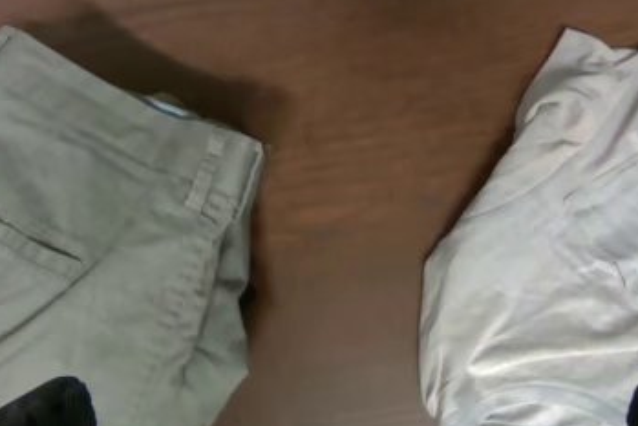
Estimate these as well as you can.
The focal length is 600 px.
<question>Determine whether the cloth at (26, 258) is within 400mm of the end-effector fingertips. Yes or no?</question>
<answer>Yes</answer>
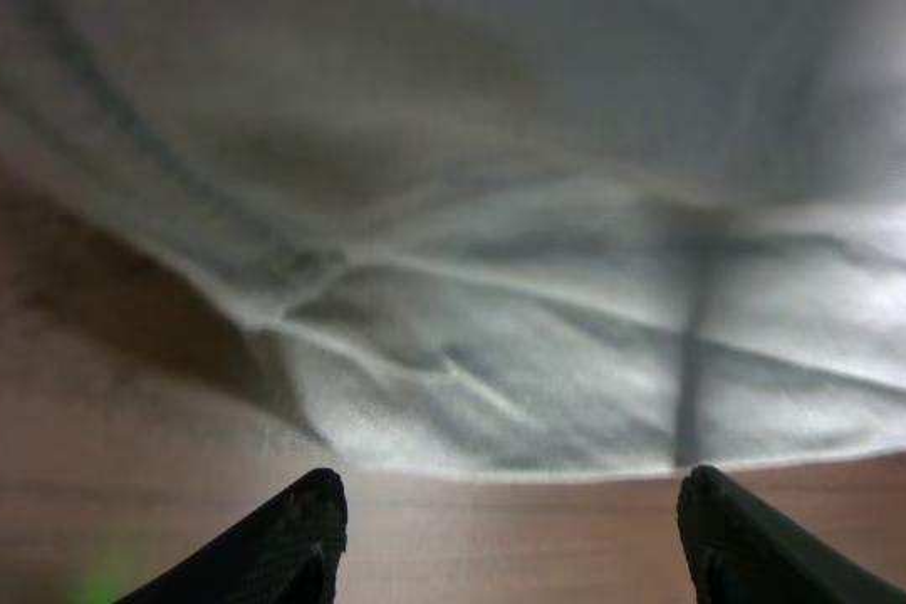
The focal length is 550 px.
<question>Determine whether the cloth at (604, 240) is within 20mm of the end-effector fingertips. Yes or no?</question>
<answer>No</answer>
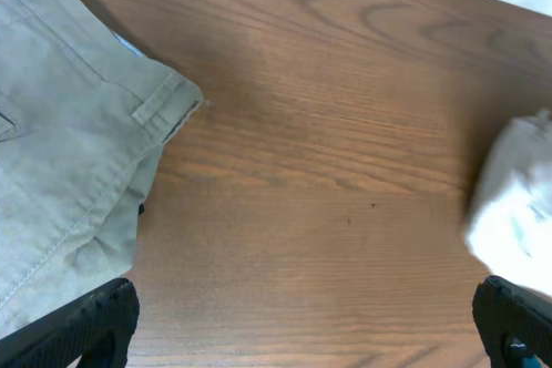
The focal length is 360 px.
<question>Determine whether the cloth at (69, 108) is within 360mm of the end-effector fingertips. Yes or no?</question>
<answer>Yes</answer>
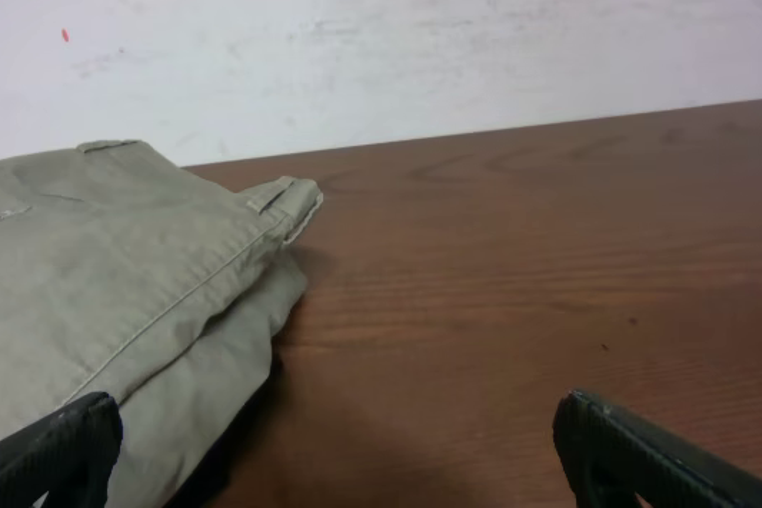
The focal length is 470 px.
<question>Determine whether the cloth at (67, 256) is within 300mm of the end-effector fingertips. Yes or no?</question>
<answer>Yes</answer>
